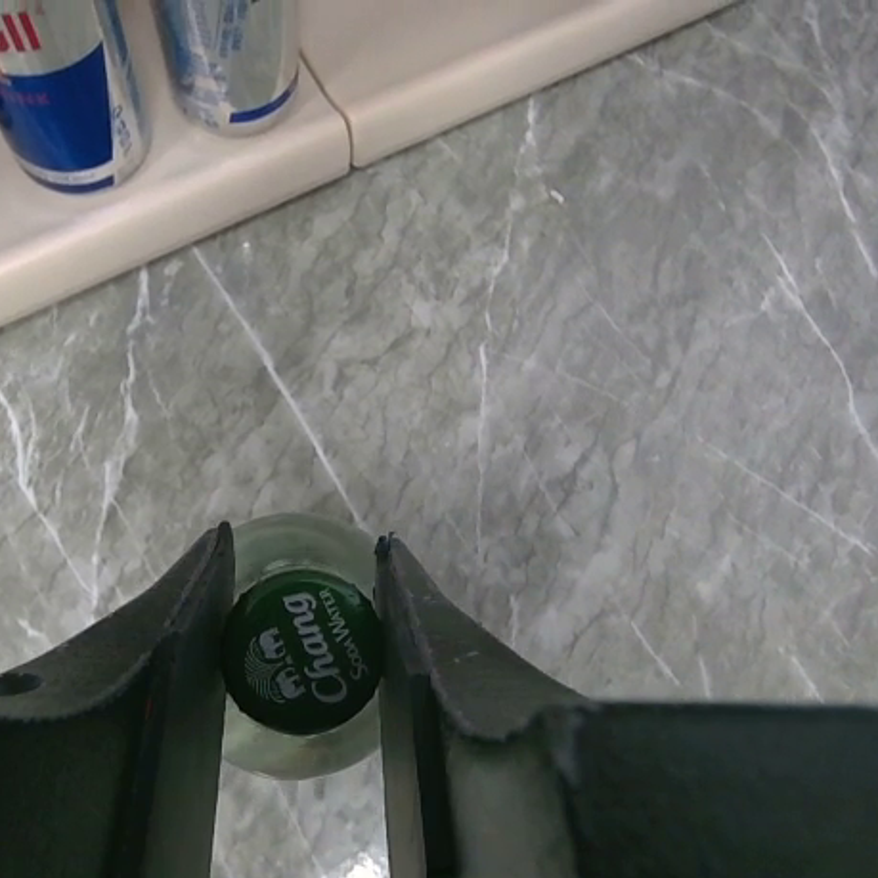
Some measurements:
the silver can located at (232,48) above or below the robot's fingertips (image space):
above
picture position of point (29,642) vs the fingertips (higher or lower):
lower
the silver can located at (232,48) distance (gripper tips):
196 millimetres
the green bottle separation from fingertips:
32 millimetres
